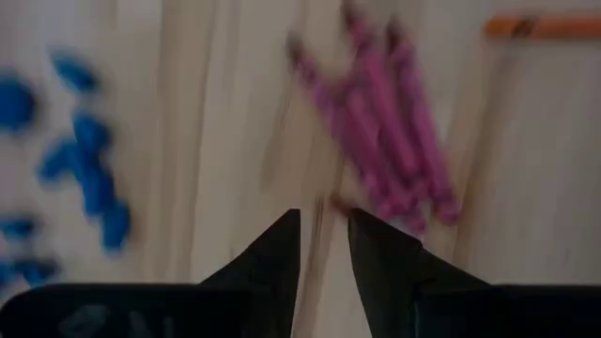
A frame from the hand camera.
How much is the distance from the magenta sticks seen at (390, 154) to the point at (272, 45), in inches?
I get 2.7 in.
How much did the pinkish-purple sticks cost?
Can't tell from a photo.
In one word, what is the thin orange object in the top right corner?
Crayon
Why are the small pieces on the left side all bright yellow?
They aren't yellow; the small pieces on the left are blue.
